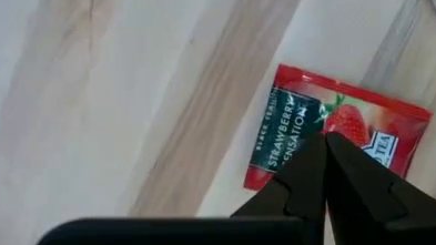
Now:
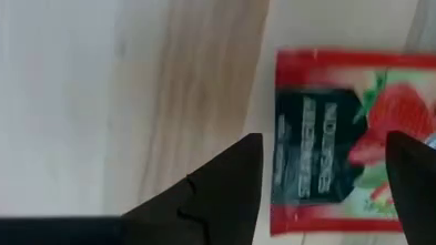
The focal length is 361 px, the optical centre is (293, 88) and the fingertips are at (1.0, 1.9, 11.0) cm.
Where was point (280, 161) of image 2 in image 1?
[263, 135]
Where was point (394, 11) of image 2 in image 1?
[356, 58]
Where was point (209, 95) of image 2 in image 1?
[233, 80]
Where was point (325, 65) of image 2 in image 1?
[307, 82]
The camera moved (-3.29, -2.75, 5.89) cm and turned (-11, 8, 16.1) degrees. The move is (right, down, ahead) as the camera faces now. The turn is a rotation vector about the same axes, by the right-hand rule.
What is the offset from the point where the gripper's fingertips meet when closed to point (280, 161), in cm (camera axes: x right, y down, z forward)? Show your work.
Same point in image 1: (263, 135)
Lens distortion: small
Without the rotation = (263, 135) rotated by (11, -8, -16.1) degrees = (217, 80)
Shift in y = 80 - 161 = -81 px
Pixels from centre = 80 - 88 = -8 px
Depth = (focal length * move down - pixels from centre * move ahead) / shift = (361 * (-2.75) - (-8) * 5.89) / (-81) = (-992.75 - (-47.12)) / (-81) = -945.63 / (-81) = 11.7 cm
Right of the camera = (x - centre x) * depth / focal length = (280 - 293) * 11.7 / 361 = -0.4 cm
Down from the camera = (y - centre y) * depth / focal length = (161 - 88) * 11.7 / 361 = 2.4 cm
From the fingertips = (right, down, depth) - fingertips = (-0.4, 2.4, 11.7) - (1.0, 1.9, 11.0) = (-1.4, 0.5, 0.7) cm
Between the fingers? maybe
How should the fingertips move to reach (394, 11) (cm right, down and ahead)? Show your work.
Same point in image 1: (356, 58)
Lens distortion: small
Without the rotation = (356, 58) rotated by (11, -8, -16.1) degrees = (286, -22)
Shift in x = 286 - 394 = -108 px
Pixels from centre = 286 - 293 = -7 px
Depth = (focal length * move right - pixels from centre * move ahead) / shift = (361 * (-3.29) - (-7) * 5.89) / (-108) = (-1187.69 - (-41.23)) / (-108) = -1146.46 / (-108) = 10.6 cm
Right of the camera = (x - centre x) * depth / focal length = (394 - 293) * 10.6 / 361 = 3.0 cm
Down from the camera = (y - centre y) * depth / focal length = (11 - 88) * 10.6 / 361 = -2.3 cm
From the fingertips = (right, down, depth) - fingertips = (3.0, -2.3, 10.6) - (1.0, 1.9, 11.0) = (2.0, -4.2, -0.4) cm
Between the fingers? no
